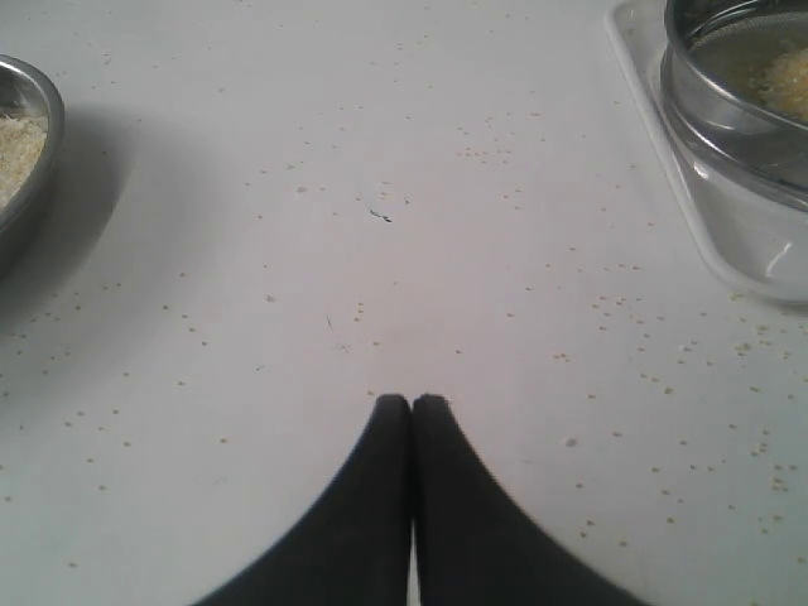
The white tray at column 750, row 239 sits 25 cm from the gripper's fingertips.
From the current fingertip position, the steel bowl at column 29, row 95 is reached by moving 22 cm to the left, 4 cm up and 28 cm forward.
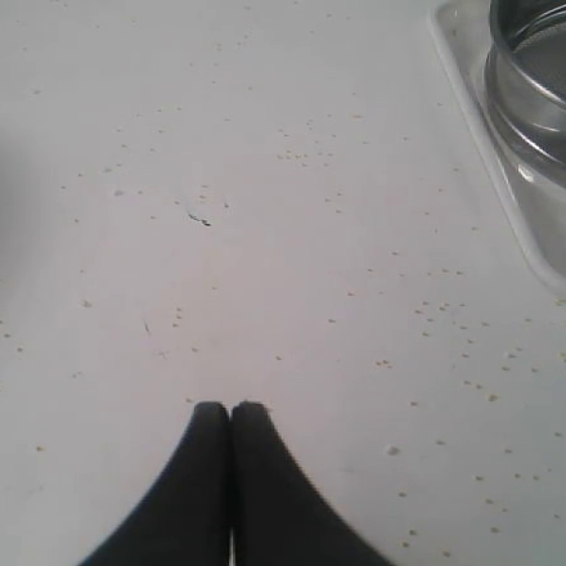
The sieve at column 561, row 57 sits 37 cm from the gripper's fingertips.
